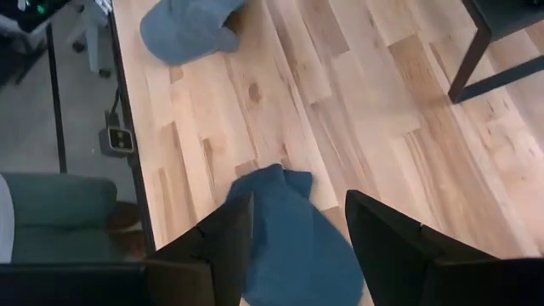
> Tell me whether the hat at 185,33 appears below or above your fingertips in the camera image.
The hat at 185,33 appears above the fingertips in the camera image.
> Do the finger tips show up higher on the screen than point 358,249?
Yes.
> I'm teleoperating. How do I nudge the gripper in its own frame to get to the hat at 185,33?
16.2 centimeters to the left, 8.2 centimeters up and 39.5 centimeters forward in the gripper frame.
